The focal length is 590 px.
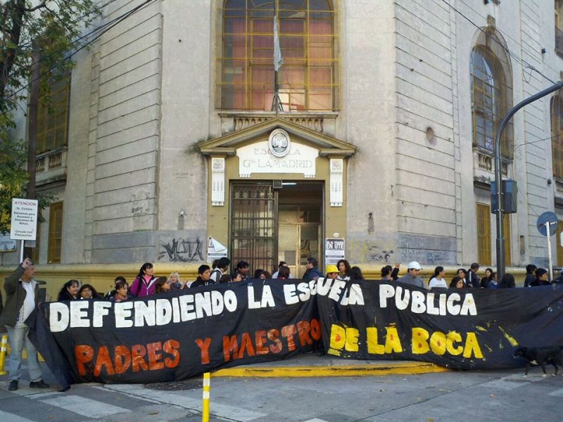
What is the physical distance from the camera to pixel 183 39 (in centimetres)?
1570

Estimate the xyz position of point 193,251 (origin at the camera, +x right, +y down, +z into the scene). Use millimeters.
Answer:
(-2262, 1036, 14984)

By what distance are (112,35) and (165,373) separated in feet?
38.4

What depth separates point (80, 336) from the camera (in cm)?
888

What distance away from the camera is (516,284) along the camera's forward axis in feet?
66.7

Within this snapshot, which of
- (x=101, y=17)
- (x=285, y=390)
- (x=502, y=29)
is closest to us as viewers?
(x=285, y=390)

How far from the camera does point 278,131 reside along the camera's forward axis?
15266 millimetres

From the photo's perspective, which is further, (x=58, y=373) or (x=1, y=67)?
(x=1, y=67)

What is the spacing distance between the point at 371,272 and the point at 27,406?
926cm

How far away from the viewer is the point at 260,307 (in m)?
10.0

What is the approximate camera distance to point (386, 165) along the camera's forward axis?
15492mm

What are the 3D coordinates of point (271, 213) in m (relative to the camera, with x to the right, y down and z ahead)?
(-0.25, 0.06, 15.41)

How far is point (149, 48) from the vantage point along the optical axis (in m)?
15.9

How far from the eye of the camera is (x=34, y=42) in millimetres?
15867

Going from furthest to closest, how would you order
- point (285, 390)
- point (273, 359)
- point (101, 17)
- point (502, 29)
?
point (502, 29), point (101, 17), point (273, 359), point (285, 390)

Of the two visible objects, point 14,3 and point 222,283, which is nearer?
point 222,283

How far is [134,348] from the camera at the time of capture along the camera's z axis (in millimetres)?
9031

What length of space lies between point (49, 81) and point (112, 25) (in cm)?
383

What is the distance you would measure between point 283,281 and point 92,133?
32.7 feet

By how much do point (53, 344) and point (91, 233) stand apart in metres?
8.83

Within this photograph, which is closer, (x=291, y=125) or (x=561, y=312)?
(x=561, y=312)

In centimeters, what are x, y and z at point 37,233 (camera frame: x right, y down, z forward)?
(-834, 76, 2002)

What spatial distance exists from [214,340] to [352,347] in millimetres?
2431
